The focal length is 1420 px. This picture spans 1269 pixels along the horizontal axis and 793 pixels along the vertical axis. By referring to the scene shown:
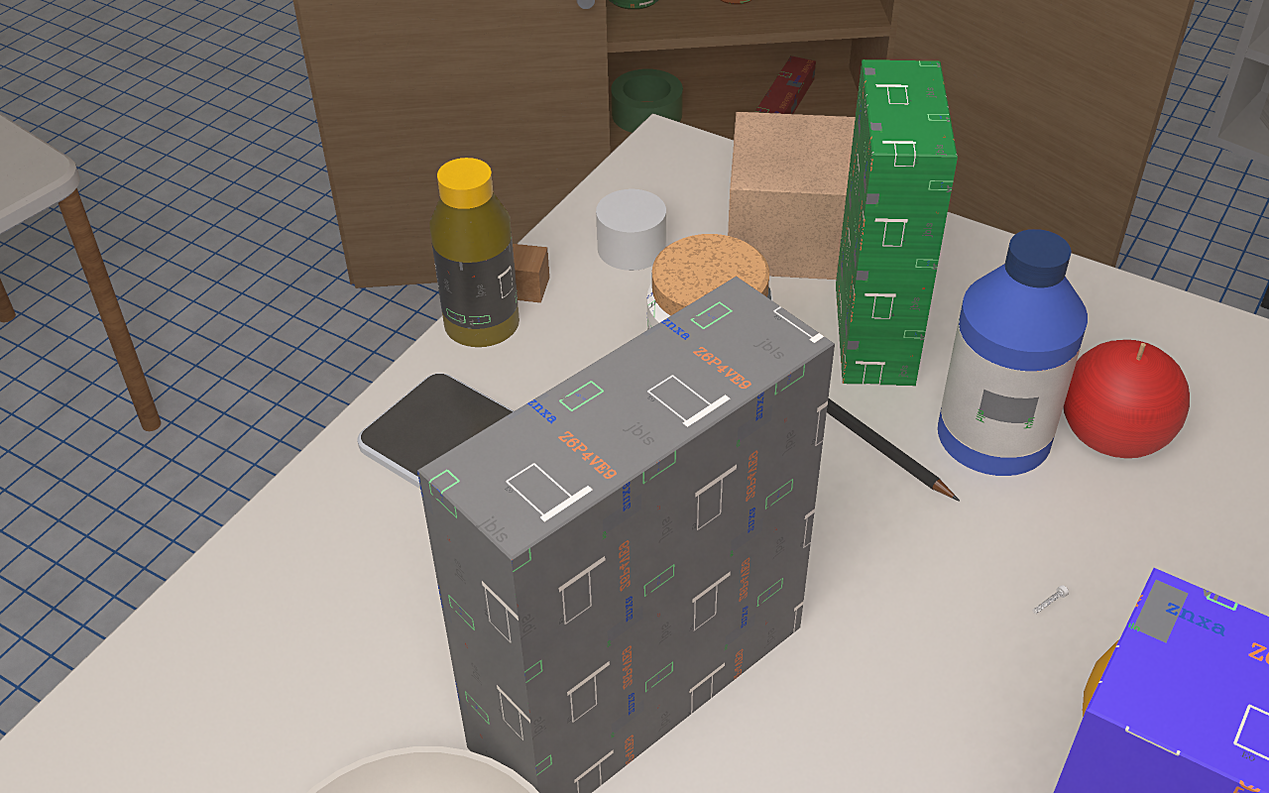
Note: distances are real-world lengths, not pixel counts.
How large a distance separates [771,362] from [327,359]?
5.646 ft

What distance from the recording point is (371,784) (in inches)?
24.25

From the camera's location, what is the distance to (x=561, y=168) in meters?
2.18

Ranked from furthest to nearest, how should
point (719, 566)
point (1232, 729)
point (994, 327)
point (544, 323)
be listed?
point (544, 323)
point (994, 327)
point (719, 566)
point (1232, 729)

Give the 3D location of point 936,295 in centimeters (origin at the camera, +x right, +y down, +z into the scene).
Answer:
(18.8, -6.3, 87.9)

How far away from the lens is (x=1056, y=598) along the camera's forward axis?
711 millimetres

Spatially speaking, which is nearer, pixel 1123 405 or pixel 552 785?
pixel 552 785

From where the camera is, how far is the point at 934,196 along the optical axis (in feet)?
2.38

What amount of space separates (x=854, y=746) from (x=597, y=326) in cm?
31.6

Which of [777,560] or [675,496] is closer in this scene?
[675,496]

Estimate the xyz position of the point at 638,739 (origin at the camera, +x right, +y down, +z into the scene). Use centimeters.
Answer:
(0.2, 15.6, 64.5)

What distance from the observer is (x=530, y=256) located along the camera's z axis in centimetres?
87.2

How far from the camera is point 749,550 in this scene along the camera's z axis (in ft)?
2.02

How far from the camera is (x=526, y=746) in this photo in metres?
0.58

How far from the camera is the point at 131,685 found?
68.5cm

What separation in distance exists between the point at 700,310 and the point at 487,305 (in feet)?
0.90

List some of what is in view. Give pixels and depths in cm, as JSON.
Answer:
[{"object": "cap", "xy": [631, 229], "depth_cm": 87.9}, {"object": "bottle", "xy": [473, 256], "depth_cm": 80.1}]

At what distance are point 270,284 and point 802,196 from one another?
5.356ft
